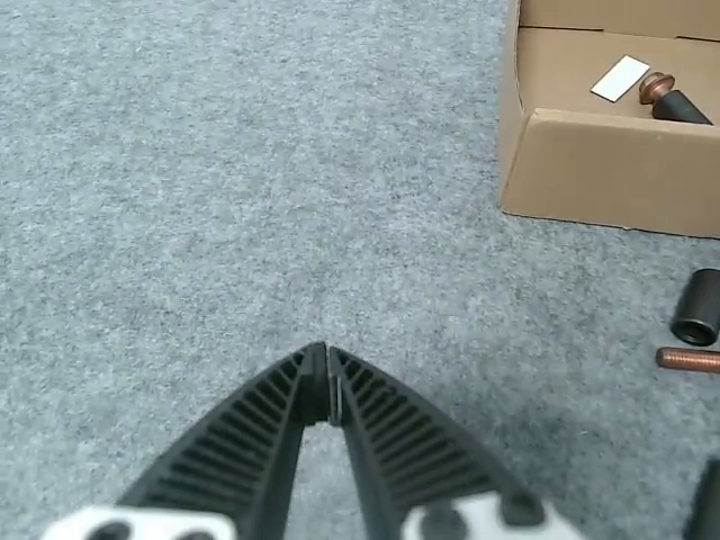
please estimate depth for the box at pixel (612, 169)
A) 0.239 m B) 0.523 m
A

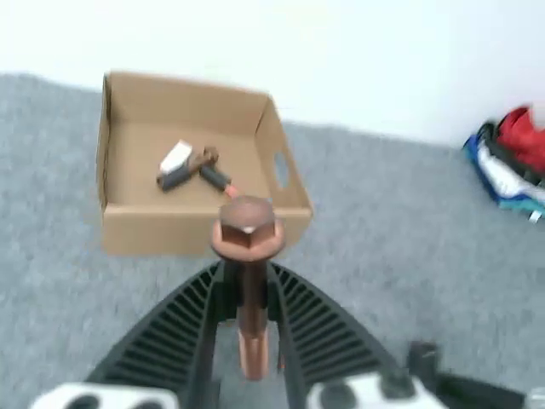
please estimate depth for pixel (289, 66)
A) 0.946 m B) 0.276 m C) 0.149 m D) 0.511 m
D

